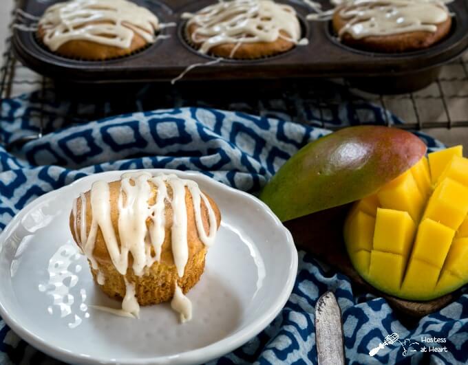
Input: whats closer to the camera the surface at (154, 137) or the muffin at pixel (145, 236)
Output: muffin at pixel (145, 236)
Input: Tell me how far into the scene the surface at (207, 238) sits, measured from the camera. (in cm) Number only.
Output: 49.8
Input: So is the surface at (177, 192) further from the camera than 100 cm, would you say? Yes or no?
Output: no
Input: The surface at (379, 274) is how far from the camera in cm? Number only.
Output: 53.4
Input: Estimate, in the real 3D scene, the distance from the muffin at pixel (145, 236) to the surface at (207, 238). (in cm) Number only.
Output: 3.4
